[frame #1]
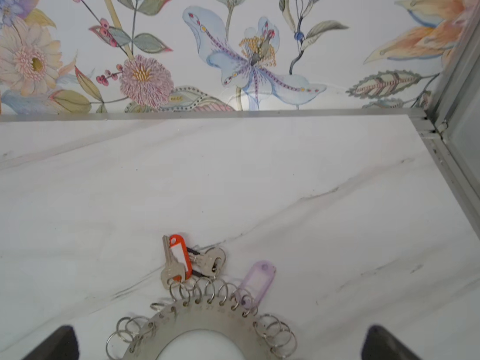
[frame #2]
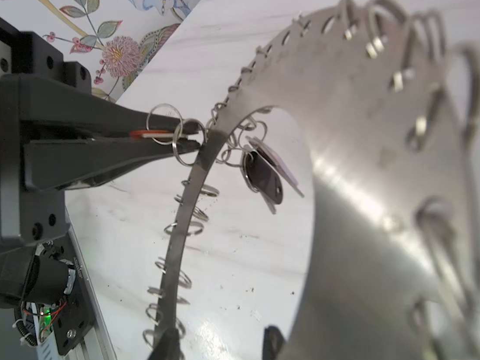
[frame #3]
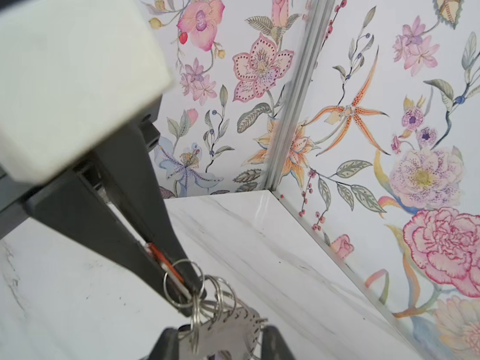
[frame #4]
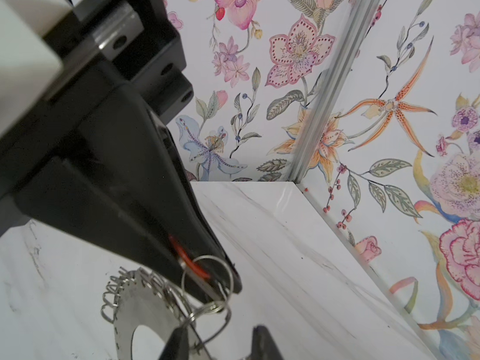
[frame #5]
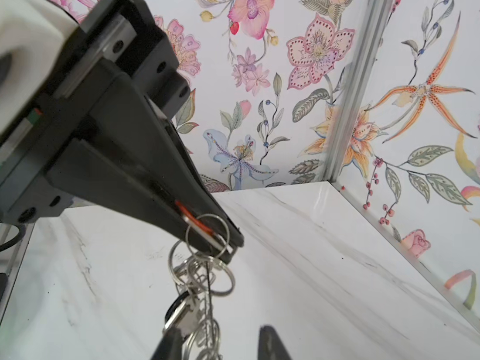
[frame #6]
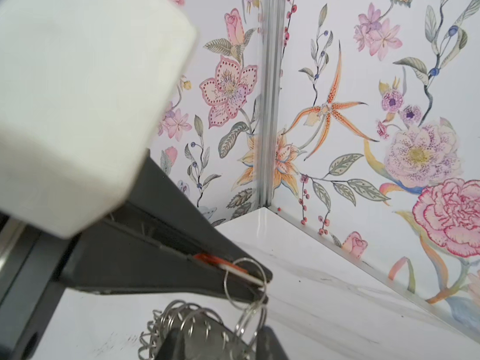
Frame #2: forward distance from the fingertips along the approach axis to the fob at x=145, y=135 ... 7.1 centimetres.
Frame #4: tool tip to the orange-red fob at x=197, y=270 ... 2.2 centimetres.
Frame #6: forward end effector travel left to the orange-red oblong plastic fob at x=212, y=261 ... 2.6 centimetres.
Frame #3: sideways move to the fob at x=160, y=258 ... Left 2.3 centimetres.
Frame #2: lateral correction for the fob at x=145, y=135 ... Left.
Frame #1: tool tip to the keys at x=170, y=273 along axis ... 16.1 centimetres.
